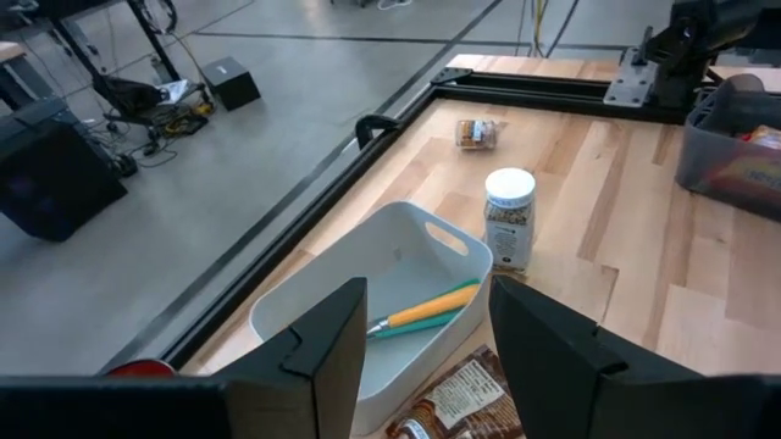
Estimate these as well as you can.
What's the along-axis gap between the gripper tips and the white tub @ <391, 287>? 289 mm.
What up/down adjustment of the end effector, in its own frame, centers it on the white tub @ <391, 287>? Down 159 mm.
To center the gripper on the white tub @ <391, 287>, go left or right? Left.
